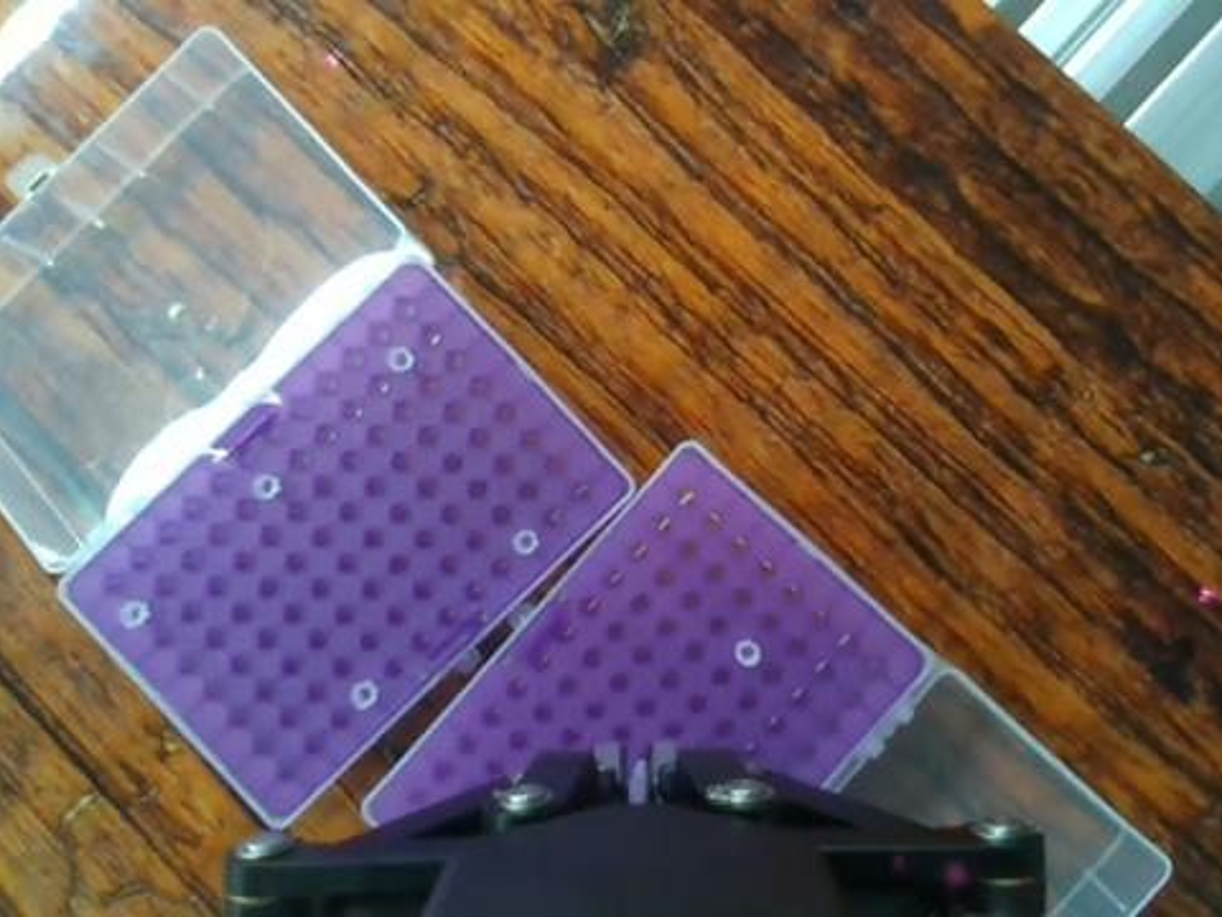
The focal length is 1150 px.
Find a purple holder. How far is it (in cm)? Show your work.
Position in the image: (334, 551)
Edge pixels: (165, 710), (530, 370)
Size in pixels = √((530 − 165)² + (710 − 370)²) = 499 px
Real size ≈ 12.2 cm
Distance = focal length × real size ÷ size in pixels = 1150 × 12.2 ÷ 499 = 28.1 cm
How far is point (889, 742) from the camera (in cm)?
32.5
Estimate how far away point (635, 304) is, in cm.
33.0
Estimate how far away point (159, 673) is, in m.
0.283
